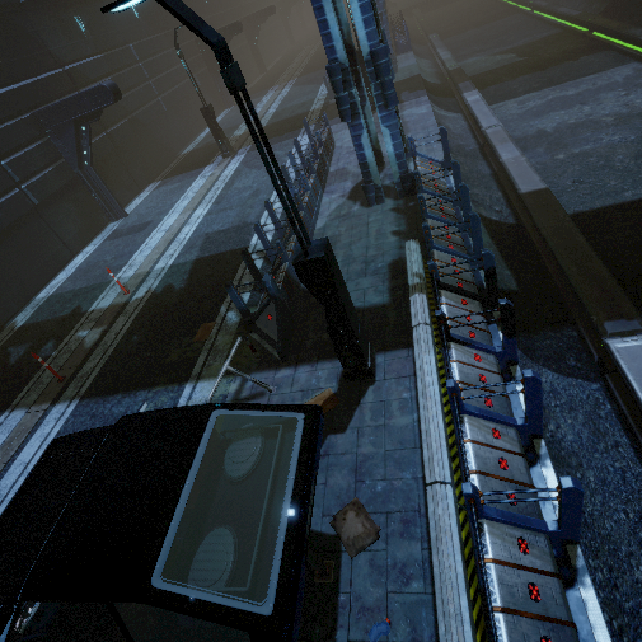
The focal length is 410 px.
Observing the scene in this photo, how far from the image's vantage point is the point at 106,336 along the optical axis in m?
11.0

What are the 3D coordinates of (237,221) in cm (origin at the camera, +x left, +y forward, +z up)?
(283, 1368, 341)

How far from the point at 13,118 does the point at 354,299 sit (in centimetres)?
1548

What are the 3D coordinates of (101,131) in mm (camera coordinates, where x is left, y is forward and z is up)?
(10274, 18786, 8920)

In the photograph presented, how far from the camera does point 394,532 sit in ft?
16.4

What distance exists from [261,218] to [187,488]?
10.8m

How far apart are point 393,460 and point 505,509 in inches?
66.0

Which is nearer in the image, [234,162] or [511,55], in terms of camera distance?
[234,162]

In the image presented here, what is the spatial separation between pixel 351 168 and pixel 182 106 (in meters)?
18.0

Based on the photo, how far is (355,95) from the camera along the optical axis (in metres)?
9.23

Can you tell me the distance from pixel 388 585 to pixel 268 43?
176 feet

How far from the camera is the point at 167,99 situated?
24.0 m

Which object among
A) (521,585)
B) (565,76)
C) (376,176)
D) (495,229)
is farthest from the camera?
(565,76)

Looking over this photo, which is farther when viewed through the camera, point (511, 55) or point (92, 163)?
point (511, 55)

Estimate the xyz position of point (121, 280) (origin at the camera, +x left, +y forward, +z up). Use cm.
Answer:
(646, 1333, 137)

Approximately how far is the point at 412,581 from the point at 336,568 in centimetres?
90

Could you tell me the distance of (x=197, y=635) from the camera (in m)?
3.18

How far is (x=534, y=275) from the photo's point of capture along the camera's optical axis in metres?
8.56

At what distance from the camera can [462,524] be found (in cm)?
449

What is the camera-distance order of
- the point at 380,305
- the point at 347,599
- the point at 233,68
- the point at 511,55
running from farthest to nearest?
the point at 511,55 > the point at 380,305 > the point at 347,599 > the point at 233,68

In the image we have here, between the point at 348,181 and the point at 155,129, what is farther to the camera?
the point at 155,129

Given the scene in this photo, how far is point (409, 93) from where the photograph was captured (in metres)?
18.0

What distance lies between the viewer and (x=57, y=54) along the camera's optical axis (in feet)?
56.7
